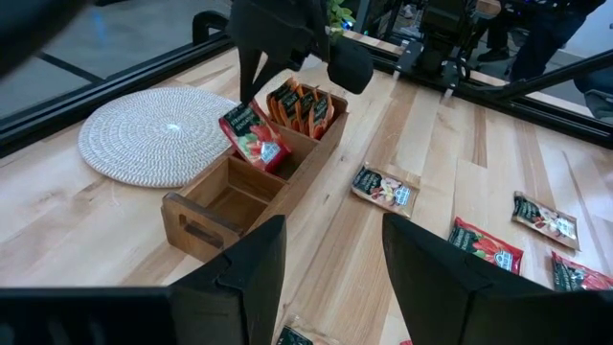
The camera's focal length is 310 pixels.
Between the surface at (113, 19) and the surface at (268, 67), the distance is 122.6 in.
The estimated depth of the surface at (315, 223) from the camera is 12.7 in.
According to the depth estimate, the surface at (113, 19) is 103.6 in from the camera.
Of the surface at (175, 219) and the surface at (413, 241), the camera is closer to the surface at (413, 241).
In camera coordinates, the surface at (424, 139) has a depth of 19.2 in.
